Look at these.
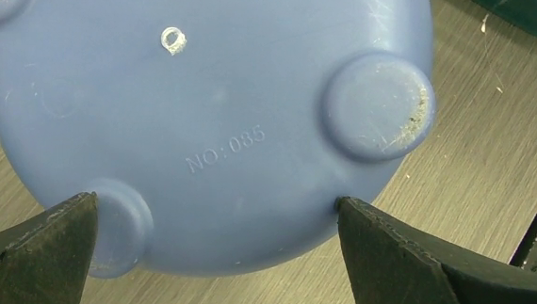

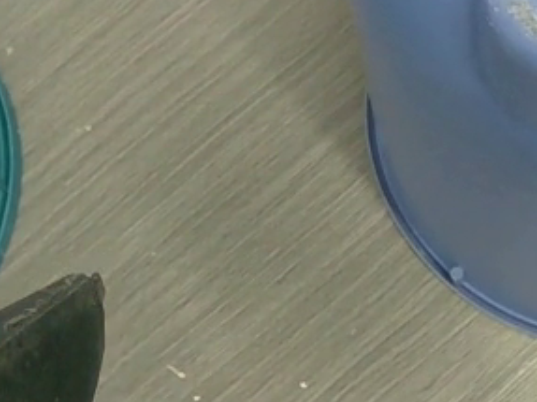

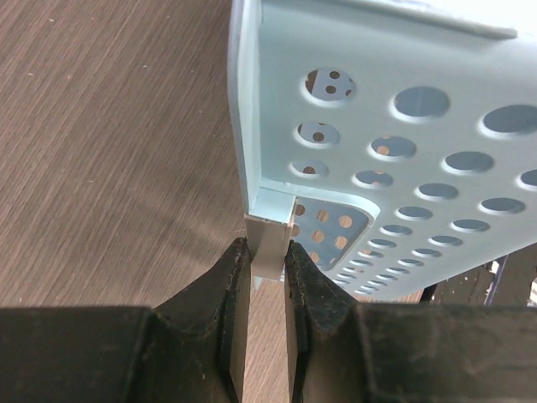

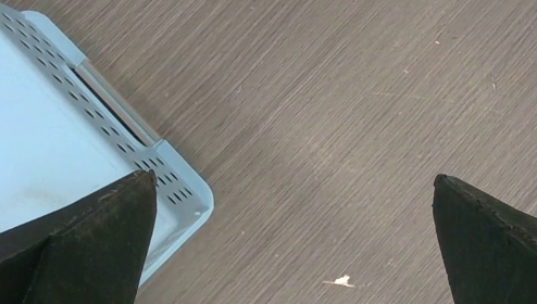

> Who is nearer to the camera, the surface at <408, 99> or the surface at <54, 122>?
The surface at <54, 122>.
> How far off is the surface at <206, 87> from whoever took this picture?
About 35.6 cm.
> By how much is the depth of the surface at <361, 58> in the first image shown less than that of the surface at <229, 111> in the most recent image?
21.7 cm.
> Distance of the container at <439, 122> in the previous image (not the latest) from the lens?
About 8.3 cm.
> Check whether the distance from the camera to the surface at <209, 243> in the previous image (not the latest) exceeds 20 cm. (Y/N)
Y.
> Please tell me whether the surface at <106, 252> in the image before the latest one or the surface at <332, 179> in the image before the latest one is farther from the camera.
The surface at <106, 252> in the image before the latest one.
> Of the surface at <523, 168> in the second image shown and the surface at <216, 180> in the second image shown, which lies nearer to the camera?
The surface at <523, 168> in the second image shown.
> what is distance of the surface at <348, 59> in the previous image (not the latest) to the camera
About 7.1 cm.
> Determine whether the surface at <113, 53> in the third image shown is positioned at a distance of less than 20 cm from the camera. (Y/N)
N.
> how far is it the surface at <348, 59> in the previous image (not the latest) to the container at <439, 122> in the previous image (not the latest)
About 2.8 cm.
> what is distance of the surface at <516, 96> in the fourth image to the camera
About 35.5 cm.
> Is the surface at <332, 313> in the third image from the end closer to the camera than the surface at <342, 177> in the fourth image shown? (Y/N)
N.
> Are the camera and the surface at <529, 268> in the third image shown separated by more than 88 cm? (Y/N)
N.
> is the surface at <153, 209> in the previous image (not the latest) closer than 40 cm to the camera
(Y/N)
Y.
